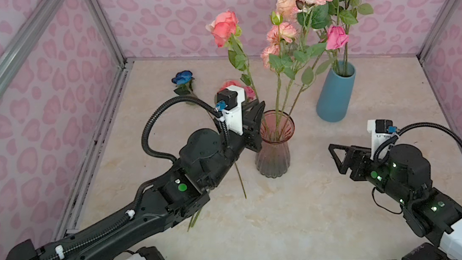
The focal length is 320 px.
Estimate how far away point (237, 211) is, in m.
0.868
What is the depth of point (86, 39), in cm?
105.1
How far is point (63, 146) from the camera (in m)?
0.923
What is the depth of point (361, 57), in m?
1.254
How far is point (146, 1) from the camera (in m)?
1.070
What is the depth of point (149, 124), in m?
0.477
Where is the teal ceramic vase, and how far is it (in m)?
(332, 106), 1.039 m
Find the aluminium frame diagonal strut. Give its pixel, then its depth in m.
(36, 20), 0.772 m
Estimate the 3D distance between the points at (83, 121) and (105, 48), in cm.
29.4
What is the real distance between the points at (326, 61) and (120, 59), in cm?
87.1
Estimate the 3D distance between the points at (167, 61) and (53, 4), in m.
0.468
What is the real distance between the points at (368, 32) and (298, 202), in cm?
67.7
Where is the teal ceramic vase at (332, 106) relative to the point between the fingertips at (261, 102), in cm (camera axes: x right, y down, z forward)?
24.1, 3.4, 34.3
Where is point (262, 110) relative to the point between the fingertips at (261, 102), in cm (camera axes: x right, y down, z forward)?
0.3, 1.7, -1.2
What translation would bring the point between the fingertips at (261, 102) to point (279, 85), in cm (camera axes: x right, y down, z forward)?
4.5, -3.6, 7.5
